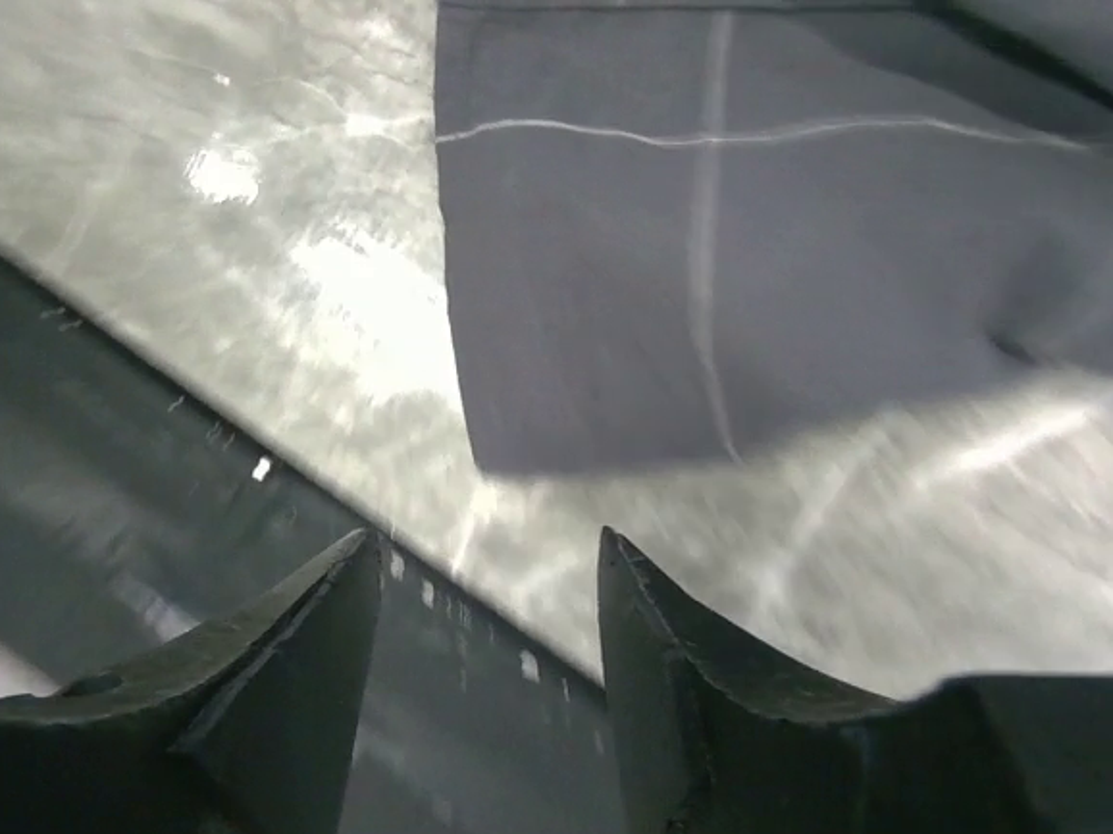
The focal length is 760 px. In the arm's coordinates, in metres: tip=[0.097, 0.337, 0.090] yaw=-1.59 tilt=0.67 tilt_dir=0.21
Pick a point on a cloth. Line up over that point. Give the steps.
Cloth: pixel (742, 226)
Spot straight below the gripper: (543, 463)
Gap right in the picture ≈ 0.053 m
Gap up in the picture ≈ 0.066 m
Picture right, in the arm's axes = (cos(yaw), sin(yaw)) = (cos(-1.59), sin(-1.59)) = (-0.019, -1.000)
Picture up, in the arm's axes = (-sin(yaw), cos(yaw)) = (1.000, -0.019)
Move = gap right · picture right + gap up · picture up = 0.053 · (-0.019, -1.000) + 0.066 · (1.000, -0.019) = (0.065, -0.054) m
Target = tip + move = (0.097, 0.337) + (0.065, -0.054) = (0.162, 0.283) m
Length of the move = √(0.065² + (-0.054)²) = 0.085 m
Lined up before moving (within 0.02 m)? 0.085 ≥ 0.02, so no
